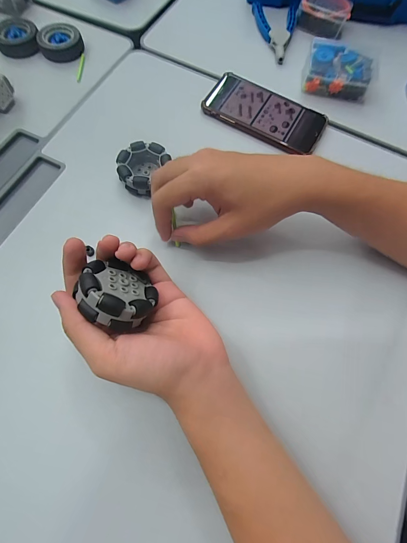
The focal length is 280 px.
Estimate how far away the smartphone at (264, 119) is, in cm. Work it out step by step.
Opposite edges: (211, 90), (319, 139)
Physical size across the line of sight ≈ 16.0 cm
Apparent size = √((319 − 211)² + (139 − 90)²) = 119 px
Distance from the camera = focal length × physical size ÷ apparent size = 280 × 16.0 ÷ 119 = 37.6 cm
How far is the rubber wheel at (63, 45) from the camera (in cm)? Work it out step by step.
Opposite edges: (37, 43), (84, 43)
Physical size across the line of sight ≈ 6.7 cm
Apparent size = 84 − 37 = 47 px
Distance from the camera = focal length × physical size ÷ apparent size = 280 × 6.7 ÷ 47 = 39.9 cm
